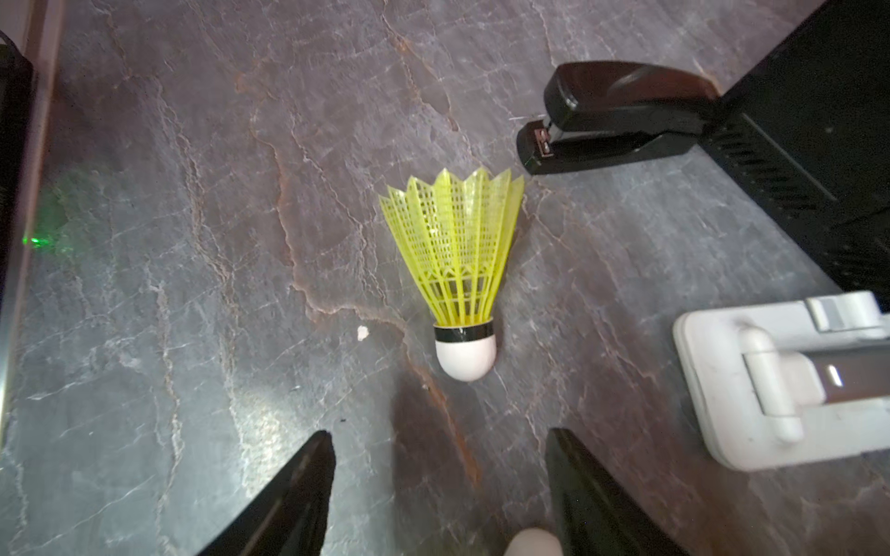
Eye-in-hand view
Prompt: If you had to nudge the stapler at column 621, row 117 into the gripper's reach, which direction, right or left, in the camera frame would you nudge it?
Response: left

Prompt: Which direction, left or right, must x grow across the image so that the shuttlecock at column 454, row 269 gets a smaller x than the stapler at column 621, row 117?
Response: right

